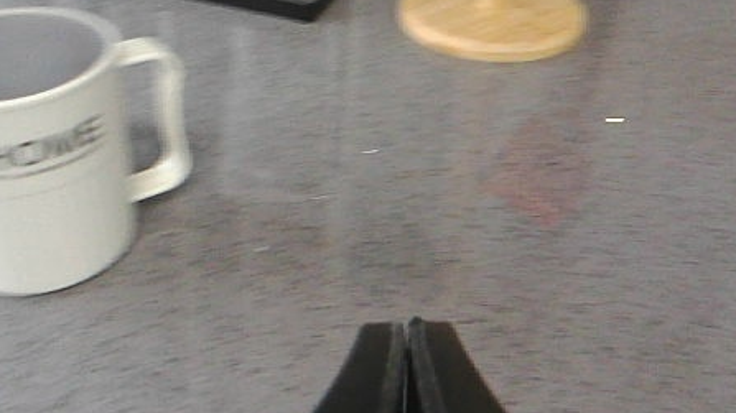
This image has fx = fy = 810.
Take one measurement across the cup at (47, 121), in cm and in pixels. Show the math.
True span: about 12.4 cm
Opposite edges: (10, 8), (98, 272)
Apparent span = sqrt((98 - 10)^2 + (272 - 8)^2) = 278 px
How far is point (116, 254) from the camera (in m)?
0.367
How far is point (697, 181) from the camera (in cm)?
44.4
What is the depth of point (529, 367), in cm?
33.3
